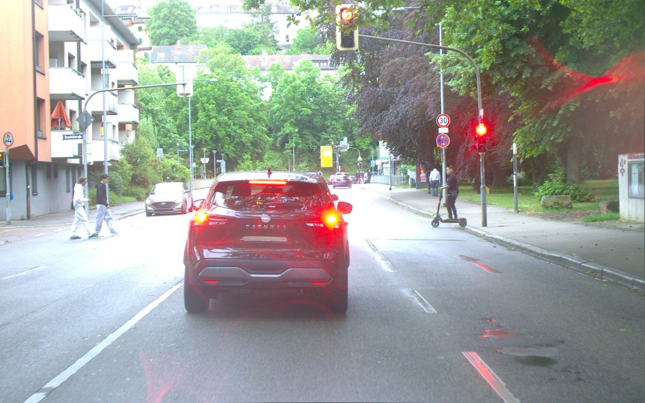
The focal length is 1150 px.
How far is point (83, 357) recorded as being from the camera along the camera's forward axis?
32.6ft

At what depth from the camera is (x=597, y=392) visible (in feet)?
27.6

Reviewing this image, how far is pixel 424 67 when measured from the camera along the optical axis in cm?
6007

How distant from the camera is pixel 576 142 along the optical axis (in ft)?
151

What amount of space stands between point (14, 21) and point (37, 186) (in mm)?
6689

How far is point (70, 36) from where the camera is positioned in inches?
2088

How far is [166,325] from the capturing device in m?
11.8

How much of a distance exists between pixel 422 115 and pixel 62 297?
1912 inches

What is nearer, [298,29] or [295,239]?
[295,239]

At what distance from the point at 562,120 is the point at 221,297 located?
127 ft

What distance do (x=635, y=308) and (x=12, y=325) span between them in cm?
732

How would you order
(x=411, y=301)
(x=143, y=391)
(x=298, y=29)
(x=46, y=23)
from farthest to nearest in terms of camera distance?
(x=46, y=23), (x=298, y=29), (x=411, y=301), (x=143, y=391)

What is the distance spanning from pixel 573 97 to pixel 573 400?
3768 cm

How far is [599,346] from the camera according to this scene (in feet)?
35.0

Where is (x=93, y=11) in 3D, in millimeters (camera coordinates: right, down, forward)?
(-12253, -9978, 62242)

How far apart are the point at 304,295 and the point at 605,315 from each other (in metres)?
3.57

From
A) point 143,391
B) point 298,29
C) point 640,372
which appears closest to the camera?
point 143,391

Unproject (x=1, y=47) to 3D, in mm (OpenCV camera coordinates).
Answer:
(-12464, -5817, 44998)

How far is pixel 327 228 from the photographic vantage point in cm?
1207

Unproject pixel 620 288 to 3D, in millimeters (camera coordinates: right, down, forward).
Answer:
(4296, 1305, 16493)

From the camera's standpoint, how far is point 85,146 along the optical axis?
5105 centimetres

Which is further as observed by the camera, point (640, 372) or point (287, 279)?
point (287, 279)

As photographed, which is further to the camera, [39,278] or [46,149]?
[46,149]
